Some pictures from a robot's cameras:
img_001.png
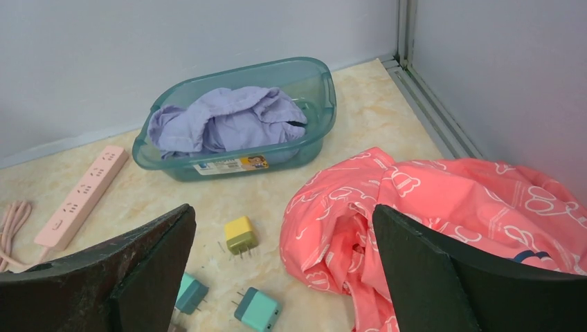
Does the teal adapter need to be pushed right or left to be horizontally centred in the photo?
right
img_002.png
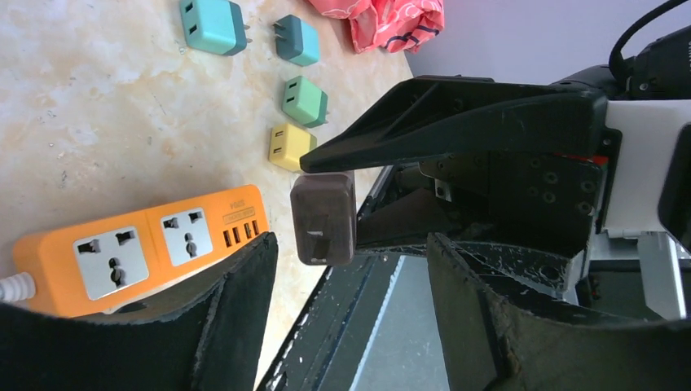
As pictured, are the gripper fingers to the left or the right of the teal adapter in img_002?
right
